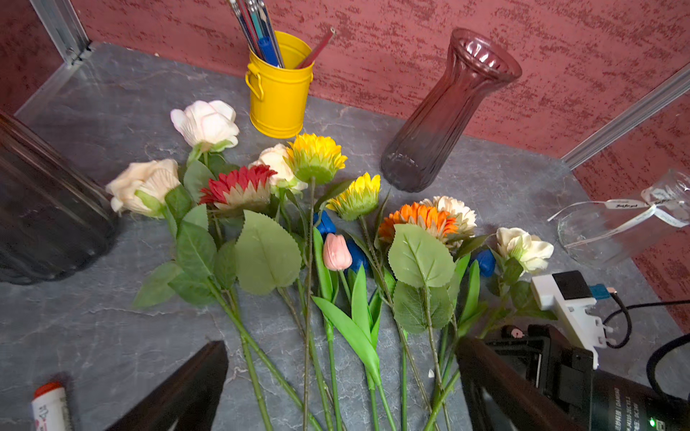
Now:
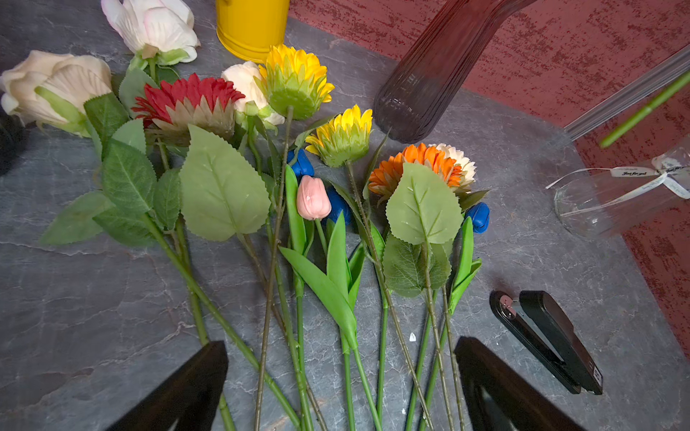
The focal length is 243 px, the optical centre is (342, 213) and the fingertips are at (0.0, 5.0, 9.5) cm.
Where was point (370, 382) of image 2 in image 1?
[395, 417]
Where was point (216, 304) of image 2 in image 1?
[263, 350]
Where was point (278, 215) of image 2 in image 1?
[309, 270]
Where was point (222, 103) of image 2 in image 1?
[263, 183]
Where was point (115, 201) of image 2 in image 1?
[185, 269]
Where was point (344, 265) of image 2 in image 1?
[365, 310]
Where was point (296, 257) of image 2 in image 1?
[326, 305]
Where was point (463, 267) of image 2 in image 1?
[468, 306]
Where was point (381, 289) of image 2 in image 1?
[399, 329]
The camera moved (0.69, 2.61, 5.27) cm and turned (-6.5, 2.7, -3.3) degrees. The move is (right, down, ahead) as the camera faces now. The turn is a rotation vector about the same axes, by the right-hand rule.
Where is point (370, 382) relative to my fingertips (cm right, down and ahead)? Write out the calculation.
Same point in image 1: (395, 417)
Lens distortion: small
Without the rotation = (395, 417) rotated by (6.5, -2.7, 3.3) degrees = (369, 375)
Parallax in y = 375 − 382 = -7 px, too small to triangulate
Depth ≈ 23.3 cm
Right of the camera ≈ 2.7 cm
Down from the camera ≈ 15.2 cm
From the fingertips = (right, down, depth) − fingertips = (2.7, 15.2, 23.3) − (0.0, 5.0, 9.5) = (2.7, 10.2, 13.8) cm
Between the fingers? no
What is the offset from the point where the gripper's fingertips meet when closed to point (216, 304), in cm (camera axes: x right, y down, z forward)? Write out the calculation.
Same point in image 1: (263, 350)
Lens distortion: small
Without the rotation = (263, 350) rotated by (6.5, -2.7, 3.3) degrees = (248, 313)
Parallax in x = 248 − 216 = 32 px
Pixels from centre = 248 − 342 = -94 px
Depth = (focal length × move right − pixels from centre × move ahead) ÷ parallax = (243 × 0.69 − (-94) × 5.27) ÷ 32 = (167.67 − (-495.38)) ÷ 32 = 663.05 ÷ 32 = 20.7 cm
Right of the camera ≈ -10.7 cm
Down from the camera ≈ 7.2 cm
From the fingertips = (right, down, depth) − fingertips = (-10.7, 7.2, 20.7) − (0.0, 5.0, 9.5) = (-10.7, 2.2, 11.2) cm
Between the fingers? no
